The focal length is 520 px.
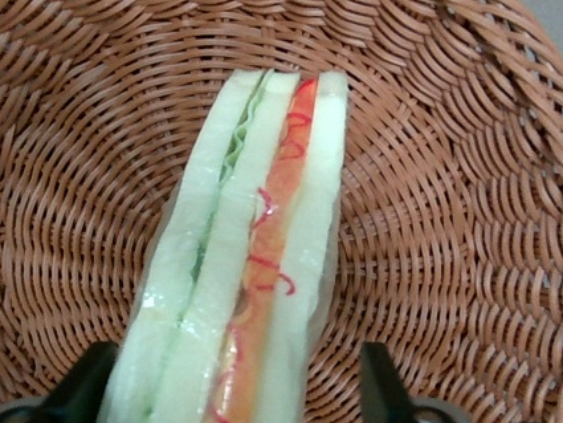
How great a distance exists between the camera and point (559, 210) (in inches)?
7.15

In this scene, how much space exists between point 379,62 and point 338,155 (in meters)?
0.062

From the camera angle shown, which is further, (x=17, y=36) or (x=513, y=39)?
(x=17, y=36)

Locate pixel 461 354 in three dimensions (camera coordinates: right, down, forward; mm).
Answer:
(80, 63, 229)

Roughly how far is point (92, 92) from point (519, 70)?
16.8 centimetres

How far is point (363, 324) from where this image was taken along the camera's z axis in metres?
0.228

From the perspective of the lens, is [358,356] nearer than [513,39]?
No

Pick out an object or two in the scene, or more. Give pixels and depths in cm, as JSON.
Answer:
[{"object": "sandwich", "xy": [251, 252], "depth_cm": 14.7}, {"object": "reddish-brown wicker basket", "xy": [25, 159], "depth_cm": 22.8}]

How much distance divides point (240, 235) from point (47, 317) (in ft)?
0.458

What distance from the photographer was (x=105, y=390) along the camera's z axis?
0.140 m

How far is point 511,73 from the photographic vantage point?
169mm

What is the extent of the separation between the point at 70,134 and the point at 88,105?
0.051ft

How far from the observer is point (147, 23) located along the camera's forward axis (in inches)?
8.34

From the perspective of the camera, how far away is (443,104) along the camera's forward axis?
20.4 cm

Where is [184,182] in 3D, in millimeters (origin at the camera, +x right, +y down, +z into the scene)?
(-31, -9, 165)

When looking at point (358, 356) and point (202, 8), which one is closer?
point (202, 8)

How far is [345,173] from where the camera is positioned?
21.2 cm

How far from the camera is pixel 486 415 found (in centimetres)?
21.3
